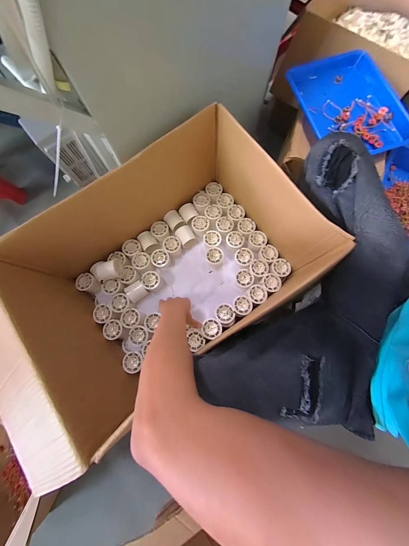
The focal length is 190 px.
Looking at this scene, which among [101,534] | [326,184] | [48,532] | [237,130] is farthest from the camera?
[48,532]

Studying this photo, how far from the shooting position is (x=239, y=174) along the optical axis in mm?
529

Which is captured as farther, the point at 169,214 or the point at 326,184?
the point at 169,214

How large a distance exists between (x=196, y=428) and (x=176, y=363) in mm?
98

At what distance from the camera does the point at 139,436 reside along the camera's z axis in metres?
0.18

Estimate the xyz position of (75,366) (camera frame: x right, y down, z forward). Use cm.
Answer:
(-31.7, 22.7, 46.5)

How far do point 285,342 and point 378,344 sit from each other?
0.533ft

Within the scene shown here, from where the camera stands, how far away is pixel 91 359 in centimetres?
50.3

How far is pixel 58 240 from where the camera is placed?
0.44 meters

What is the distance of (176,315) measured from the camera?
0.39 meters

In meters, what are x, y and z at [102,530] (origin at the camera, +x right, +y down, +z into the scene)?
(-0.276, 0.692, 0.515)

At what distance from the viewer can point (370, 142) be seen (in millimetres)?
524

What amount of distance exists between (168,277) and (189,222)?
192mm

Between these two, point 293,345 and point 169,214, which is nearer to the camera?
point 293,345

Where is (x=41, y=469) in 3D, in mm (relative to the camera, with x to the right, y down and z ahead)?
(-271, 326, 316)

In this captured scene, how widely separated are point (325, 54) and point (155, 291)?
2.833 ft

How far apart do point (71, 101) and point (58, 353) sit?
542mm

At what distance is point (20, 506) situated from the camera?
0.61m

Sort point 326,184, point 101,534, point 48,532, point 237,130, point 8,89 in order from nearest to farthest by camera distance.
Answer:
point 8,89, point 326,184, point 237,130, point 101,534, point 48,532

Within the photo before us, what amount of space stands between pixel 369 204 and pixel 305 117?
0.38 meters

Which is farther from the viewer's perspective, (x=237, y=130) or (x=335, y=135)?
(x=237, y=130)

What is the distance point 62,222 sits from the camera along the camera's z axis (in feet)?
1.34

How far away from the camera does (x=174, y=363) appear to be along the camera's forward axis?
0.25 metres
